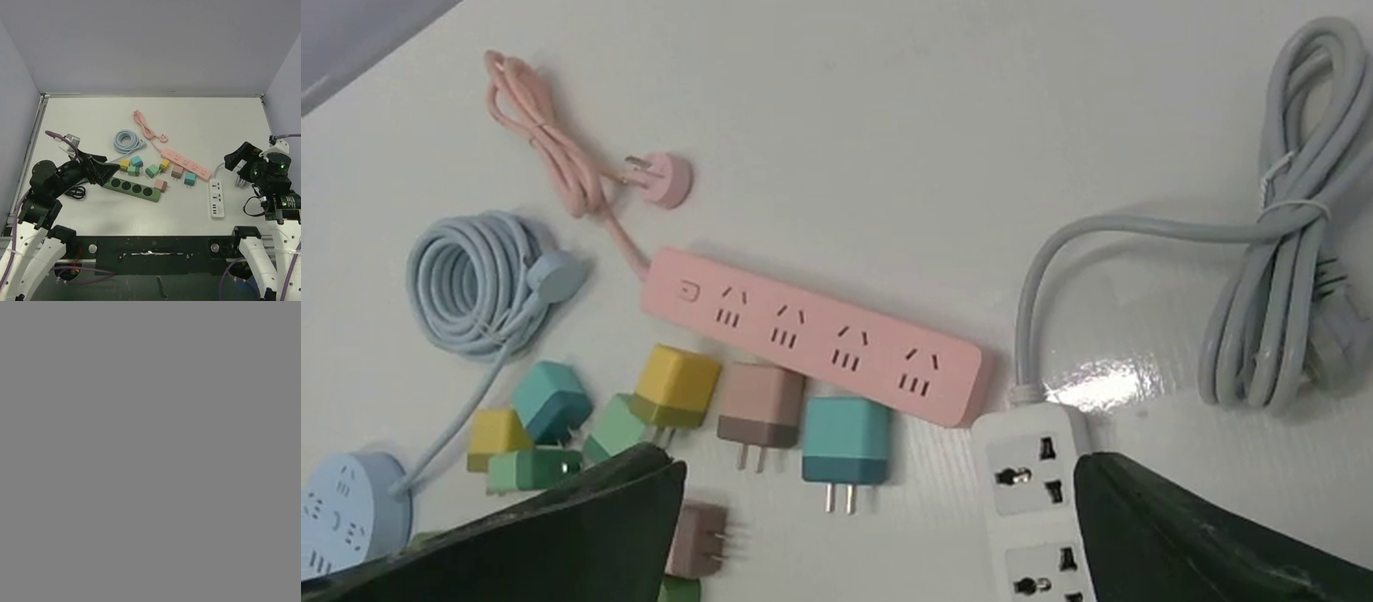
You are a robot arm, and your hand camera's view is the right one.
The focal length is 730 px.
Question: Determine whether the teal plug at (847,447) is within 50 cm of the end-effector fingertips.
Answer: Yep.

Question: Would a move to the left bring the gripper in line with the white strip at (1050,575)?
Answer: Nope.

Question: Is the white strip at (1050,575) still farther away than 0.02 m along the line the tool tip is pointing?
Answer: Yep.

